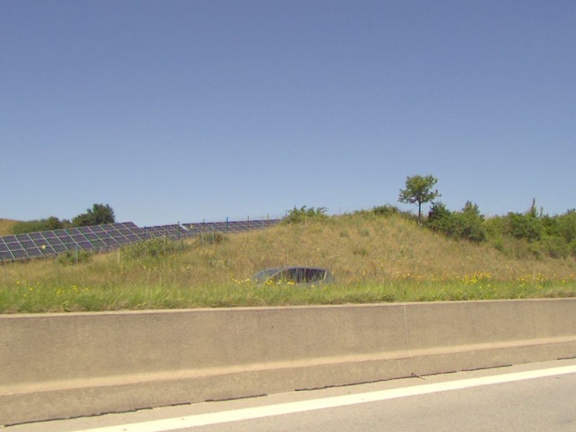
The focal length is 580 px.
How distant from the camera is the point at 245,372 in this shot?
6.22 m

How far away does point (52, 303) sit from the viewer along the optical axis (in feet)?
18.0

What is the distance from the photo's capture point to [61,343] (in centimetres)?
525

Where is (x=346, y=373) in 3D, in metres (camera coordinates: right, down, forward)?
(0.70, 1.83, 7.03)

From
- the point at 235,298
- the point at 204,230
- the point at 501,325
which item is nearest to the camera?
the point at 235,298

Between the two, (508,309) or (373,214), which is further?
(373,214)

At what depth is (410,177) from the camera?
56349 mm

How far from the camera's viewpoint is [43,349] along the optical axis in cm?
513

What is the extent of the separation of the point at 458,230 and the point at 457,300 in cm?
5219

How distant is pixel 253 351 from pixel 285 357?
0.46 m

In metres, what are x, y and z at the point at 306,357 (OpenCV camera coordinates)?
(0.21, 1.59, 6.82)

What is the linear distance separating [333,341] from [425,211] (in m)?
53.1

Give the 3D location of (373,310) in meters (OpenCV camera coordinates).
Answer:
(1.09, 1.17, 7.55)

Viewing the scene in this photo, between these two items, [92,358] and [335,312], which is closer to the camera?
[92,358]

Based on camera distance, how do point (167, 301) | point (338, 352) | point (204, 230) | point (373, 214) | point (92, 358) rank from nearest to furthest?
point (92, 358) < point (167, 301) < point (338, 352) < point (204, 230) < point (373, 214)

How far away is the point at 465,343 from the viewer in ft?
27.6

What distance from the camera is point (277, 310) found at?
6672 mm

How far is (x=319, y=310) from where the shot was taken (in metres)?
7.02

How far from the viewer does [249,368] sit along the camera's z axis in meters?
6.25

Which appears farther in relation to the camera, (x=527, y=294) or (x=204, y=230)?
(x=204, y=230)

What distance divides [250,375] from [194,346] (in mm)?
725

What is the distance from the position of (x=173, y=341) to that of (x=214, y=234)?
3455 cm

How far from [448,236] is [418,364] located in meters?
50.9
